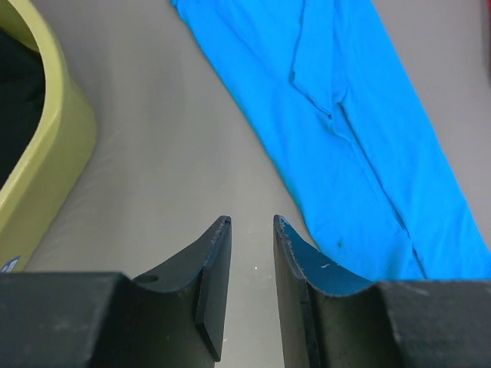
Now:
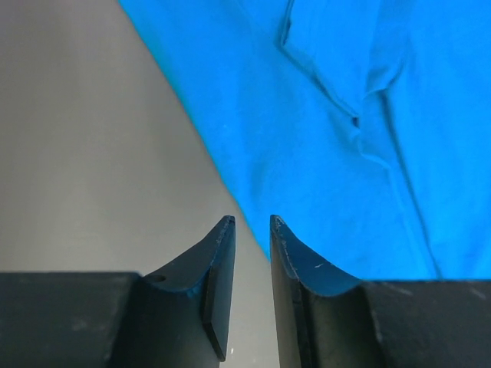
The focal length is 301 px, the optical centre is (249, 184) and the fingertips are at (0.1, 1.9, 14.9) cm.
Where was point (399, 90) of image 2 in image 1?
[348, 103]
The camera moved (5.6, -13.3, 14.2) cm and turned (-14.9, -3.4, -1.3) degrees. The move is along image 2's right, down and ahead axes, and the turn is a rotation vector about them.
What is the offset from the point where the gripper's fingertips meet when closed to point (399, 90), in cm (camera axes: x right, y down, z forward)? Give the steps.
Match in image 1: (348, 103)
Lens distortion: small
Corrected for the turn = (348, 103) rotated by (14.9, 3.4, 1.3) degrees = (384, 10)
Shift in y = 10 − 90 = -80 px
Pixels from centre = 10 − 184 = -174 px
Depth = (focal length × move down − pixels from centre × move ahead) / shift = (301 × (-13.3) − (-174) × 14.2) / (-80) = (-4003.3 − (-2470.8)) / (-80) = -1532.5 / (-80) = 19.2 cm
Right of the camera = (x − centre x) × depth / focal length = (399 − 249) × 19.2 / 301 = 9.6 cm
Down from the camera = (y − centre y) × depth / focal length = (90 − 184) × 19.2 / 301 = -6.0 cm
From the fingertips = (right, down, depth) − fingertips = (9.6, -6.0, 19.2) − (0.1, 1.9, 14.9) = (9.5, -7.9, 4.3) cm
If I closed now, would that point be between the fingertips? no
